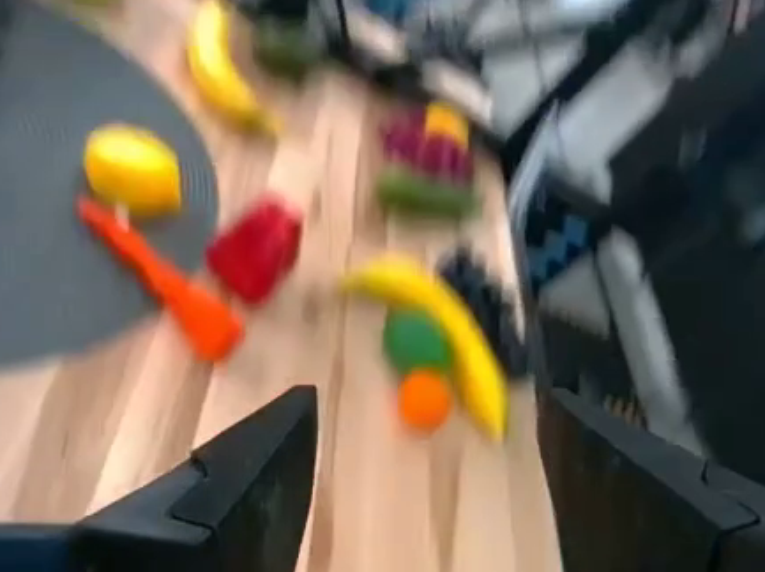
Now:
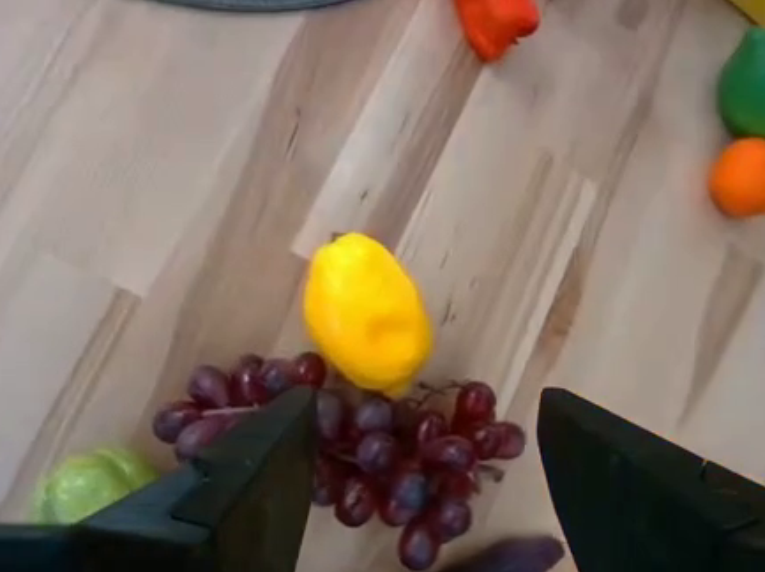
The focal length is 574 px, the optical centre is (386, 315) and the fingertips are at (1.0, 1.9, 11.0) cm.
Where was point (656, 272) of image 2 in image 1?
[385, 485]
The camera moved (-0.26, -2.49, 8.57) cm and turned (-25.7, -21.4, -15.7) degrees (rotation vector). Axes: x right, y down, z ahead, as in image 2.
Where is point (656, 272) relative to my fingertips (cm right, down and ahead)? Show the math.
Match in image 1: (385, 485)
Lens distortion: small
With the camera's turn undone = (385, 485) rotated by (25.7, 21.4, 15.7) degrees = (595, 249)
Disparity in x = 595 - 656 = -61 px
Pixels from centre = 595 - 386 = 209 px
Depth = (focal length · move right - pixels from centre · move ahead) / disparity = (574 · (-0.26) - 209 · 8.57) / (-61) = (-149.24 - 1791.13) / (-61) = -1940.37 / (-61) = 31.8 cm
Right of the camera = (x - centre x) · depth / focal length = (656 - 386) · 31.8 / 574 = 15.0 cm
Down from the camera = (y - centre y) · depth / focal length = (272 - 315) · 31.8 / 574 = -2.4 cm
Offset = (right, down, depth) - fingertips = (15.0, -2.4, 31.8) - (1.0, 1.9, 11.0) = (14.0, -4.3, 20.8) cm
Between the fingers? no
